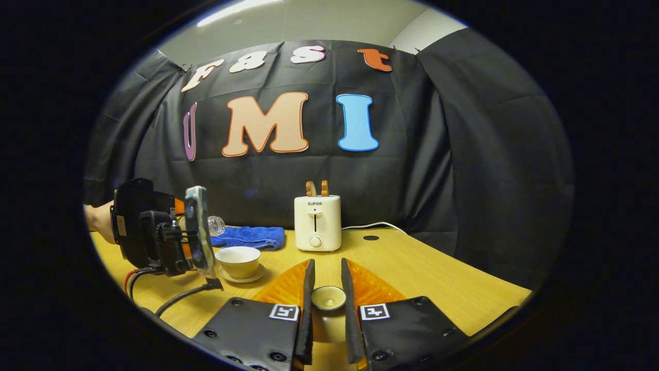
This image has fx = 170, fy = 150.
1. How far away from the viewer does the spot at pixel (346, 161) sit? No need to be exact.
That's 65 cm.
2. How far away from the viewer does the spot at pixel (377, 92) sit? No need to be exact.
That's 65 cm.
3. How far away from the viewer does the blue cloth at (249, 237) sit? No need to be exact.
That's 46 cm.
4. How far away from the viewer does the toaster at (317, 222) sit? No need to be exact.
That's 43 cm.
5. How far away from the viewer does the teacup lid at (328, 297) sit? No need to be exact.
That's 9 cm.
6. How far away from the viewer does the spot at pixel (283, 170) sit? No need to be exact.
That's 64 cm.
